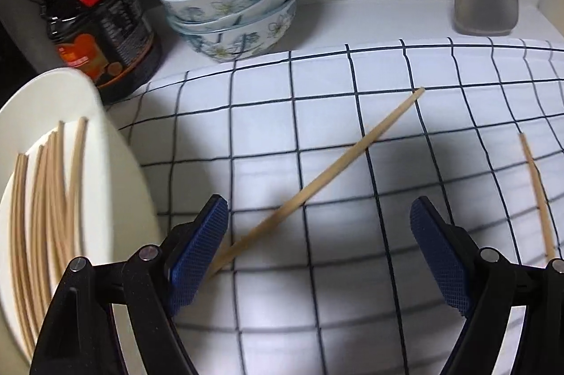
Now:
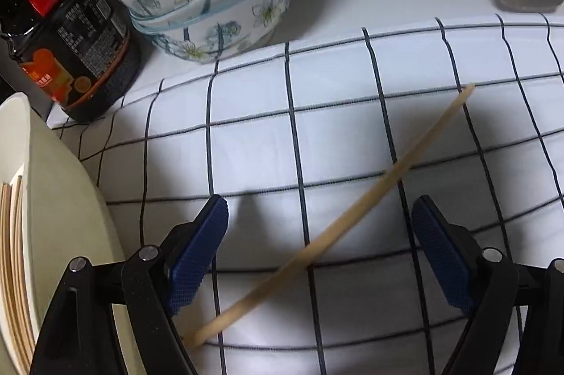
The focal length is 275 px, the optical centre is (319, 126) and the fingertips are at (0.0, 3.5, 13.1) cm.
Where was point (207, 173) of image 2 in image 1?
[228, 141]
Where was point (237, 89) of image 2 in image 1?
[252, 82]
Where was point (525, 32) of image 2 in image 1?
[472, 51]
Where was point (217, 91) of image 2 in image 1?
[237, 83]
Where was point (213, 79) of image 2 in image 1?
[233, 73]
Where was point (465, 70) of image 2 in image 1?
[419, 77]
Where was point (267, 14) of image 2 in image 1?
[278, 29]
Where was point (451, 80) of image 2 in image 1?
[408, 84]
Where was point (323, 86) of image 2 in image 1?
[316, 83]
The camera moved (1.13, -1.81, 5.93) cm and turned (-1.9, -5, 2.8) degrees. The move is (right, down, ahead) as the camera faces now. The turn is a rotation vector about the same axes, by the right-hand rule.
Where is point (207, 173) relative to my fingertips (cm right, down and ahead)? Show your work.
Match in image 1: (228, 141)
Lens distortion: small
Without the rotation = (228, 141) rotated by (1.9, 5, -2.8) degrees = (255, 135)
Parallax in x = 255 - 207 = 48 px
Pixels from centre = 255 - 319 = -64 px
Depth = (focal length * move right - pixels from centre * move ahead) / parallax = (275 * 1.13 - (-64) * 5.93) / 48 = (310.75 - (-379.52)) / 48 = 690.27 / 48 = 14.4 cm
Right of the camera ~ -6.3 cm
Down from the camera ~ 2.7 cm
From the fingertips = (right, down, depth) - fingertips = (-6.3, 2.7, 14.4) - (0.0, 3.5, 13.1) = (-6.3, -0.8, 1.3) cm
Between the fingers? no
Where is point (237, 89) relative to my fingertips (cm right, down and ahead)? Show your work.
Match in image 1: (252, 82)
Lens distortion: small
Without the rotation = (252, 82) rotated by (1.9, 5, -2.8) degrees = (274, 76)
Parallax in x = 274 - 237 = 37 px
Pixels from centre = 274 - 319 = -45 px
Depth = (focal length * move right - pixels from centre * move ahead) / parallax = (275 * 1.13 - (-45) * 5.93) / 37 = (310.75 - (-266.85)) / 37 = 577.6 / 37 = 15.6 cm
Right of the camera = (x - centre x) * depth / focal length = (237 - 319) * 15.6 / 275 = -4.7 cm
Down from the camera = (y - centre y) * depth / focal length = (89 - 126) * 15.6 / 275 = -2.1 cm
From the fingertips = (right, down, depth) - fingertips = (-4.7, -2.1, 15.6) - (0.0, 3.5, 13.1) = (-4.7, -5.6, 2.5) cm
Between the fingers? no
